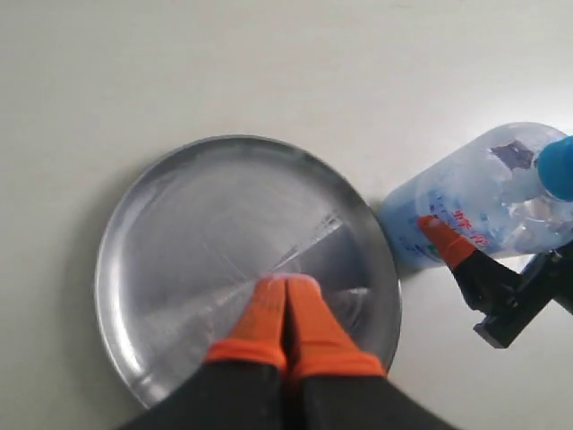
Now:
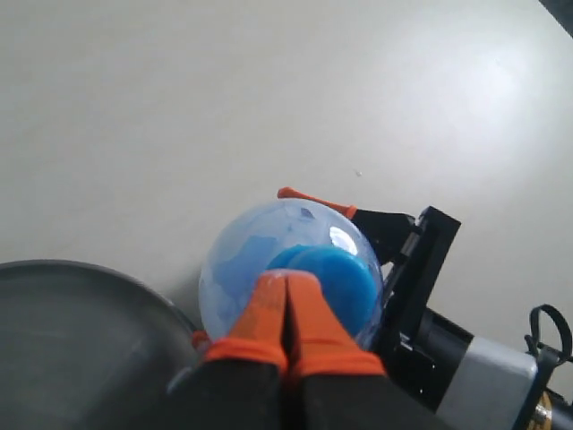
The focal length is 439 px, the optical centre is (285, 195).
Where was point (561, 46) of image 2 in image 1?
out of view
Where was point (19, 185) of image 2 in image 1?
[279, 121]
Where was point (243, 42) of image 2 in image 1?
[423, 79]
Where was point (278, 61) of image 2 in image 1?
[445, 98]
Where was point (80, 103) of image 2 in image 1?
[320, 84]
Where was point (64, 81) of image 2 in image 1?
[313, 69]
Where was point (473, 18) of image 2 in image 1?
out of view
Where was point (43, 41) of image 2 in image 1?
[305, 42]
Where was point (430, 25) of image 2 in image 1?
[551, 109]
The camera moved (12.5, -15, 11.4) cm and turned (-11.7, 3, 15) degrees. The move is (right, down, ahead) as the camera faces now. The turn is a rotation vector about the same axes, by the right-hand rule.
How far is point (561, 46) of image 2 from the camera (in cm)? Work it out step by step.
Match in image 1: out of view, so can't triangulate
Estimated depth ≈ 54.5 cm
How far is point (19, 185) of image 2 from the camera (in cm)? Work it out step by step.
Match in image 1: (279, 121)
Lens distortion: small
With the camera's turn undone = (279, 121) rotated by (11.7, -3, -15) degrees = (223, 32)
Disparity in x = 223 - 19 = 204 px
Pixels from centre = 223 - 285 = -62 px
Depth = (focal length × move right - pixels from centre × move ahead) / disparity = (439 × 12.5 - (-62) × 11.4) / 204 = (5487.5 - (-706.8)) / 204 = 6194.3 / 204 = 30.4 cm
